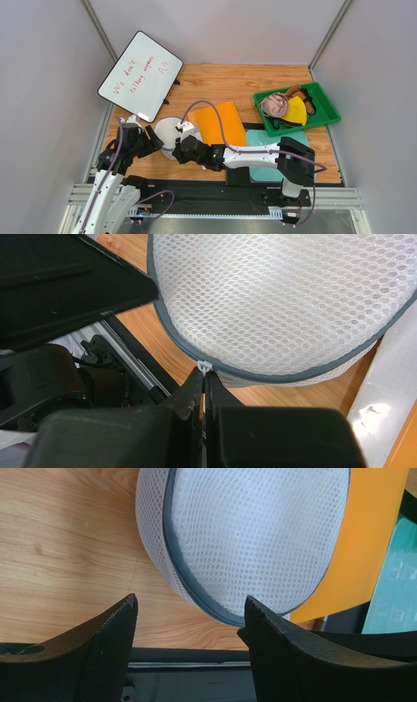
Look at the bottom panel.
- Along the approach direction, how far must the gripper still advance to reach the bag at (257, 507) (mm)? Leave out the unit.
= 64
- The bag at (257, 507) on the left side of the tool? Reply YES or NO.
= NO
